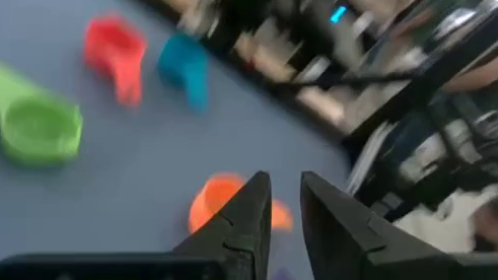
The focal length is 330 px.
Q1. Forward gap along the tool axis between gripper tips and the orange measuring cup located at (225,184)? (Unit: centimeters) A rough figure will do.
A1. 25 cm along the approach axis.

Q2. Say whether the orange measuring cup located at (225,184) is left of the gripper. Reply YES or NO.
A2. YES

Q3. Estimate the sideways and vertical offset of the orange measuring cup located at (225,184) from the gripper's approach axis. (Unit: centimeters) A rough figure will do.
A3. You'd move 5 cm left and 14 cm down.

